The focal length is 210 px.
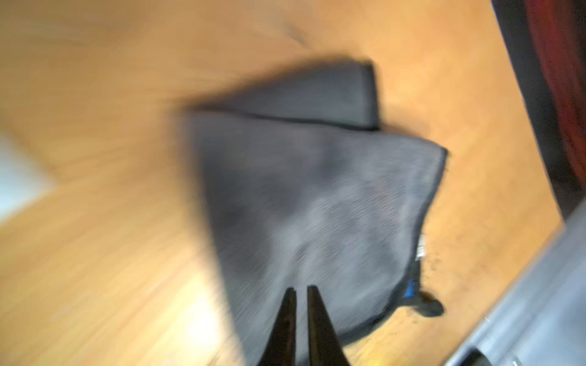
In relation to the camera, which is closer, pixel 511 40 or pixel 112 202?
pixel 112 202

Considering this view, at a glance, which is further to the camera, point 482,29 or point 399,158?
point 482,29

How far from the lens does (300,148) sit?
132 millimetres

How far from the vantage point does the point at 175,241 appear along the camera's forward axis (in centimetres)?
12.7

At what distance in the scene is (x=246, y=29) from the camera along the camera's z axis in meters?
0.122

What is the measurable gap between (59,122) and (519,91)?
0.347 metres

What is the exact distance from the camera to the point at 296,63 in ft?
0.430

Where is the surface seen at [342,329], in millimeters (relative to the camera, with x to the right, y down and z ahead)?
(38, 108, 161)

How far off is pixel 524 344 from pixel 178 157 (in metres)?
0.390

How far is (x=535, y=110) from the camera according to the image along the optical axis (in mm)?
200

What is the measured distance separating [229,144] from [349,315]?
0.486 ft

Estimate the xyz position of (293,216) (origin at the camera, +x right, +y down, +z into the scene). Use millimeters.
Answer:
(0, 20, 132)

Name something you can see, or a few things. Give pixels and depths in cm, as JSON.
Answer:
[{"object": "grey cloth", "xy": [316, 189], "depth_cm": 13.4}]

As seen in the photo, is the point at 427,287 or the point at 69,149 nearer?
the point at 69,149

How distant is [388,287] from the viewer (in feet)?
0.544

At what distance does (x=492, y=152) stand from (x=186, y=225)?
266 mm

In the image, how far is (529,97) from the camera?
196 mm

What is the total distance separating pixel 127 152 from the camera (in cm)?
11.4
